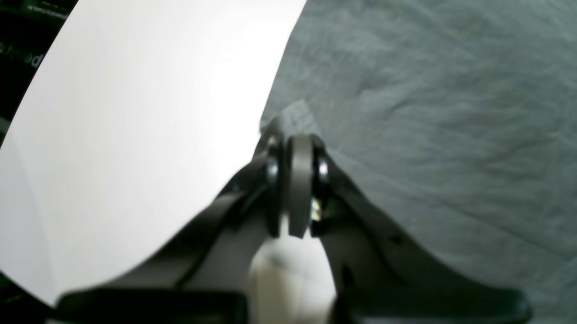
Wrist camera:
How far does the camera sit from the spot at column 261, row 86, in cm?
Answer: roughly 21.4 cm
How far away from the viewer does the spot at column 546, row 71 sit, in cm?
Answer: roughly 23.2 cm
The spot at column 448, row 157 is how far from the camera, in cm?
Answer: roughly 21.4 cm
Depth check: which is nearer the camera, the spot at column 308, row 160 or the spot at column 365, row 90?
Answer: the spot at column 308, row 160
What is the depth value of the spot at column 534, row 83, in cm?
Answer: roughly 22.9 cm
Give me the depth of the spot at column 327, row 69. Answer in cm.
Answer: roughly 21.7 cm
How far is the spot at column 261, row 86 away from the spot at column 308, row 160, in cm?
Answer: roughly 13.7 cm
